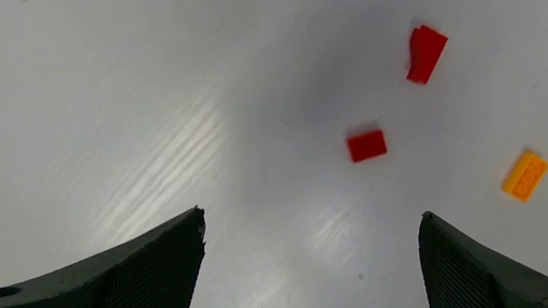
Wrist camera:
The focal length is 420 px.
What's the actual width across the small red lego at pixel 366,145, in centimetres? 2.3
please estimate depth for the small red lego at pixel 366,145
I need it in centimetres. 27.0
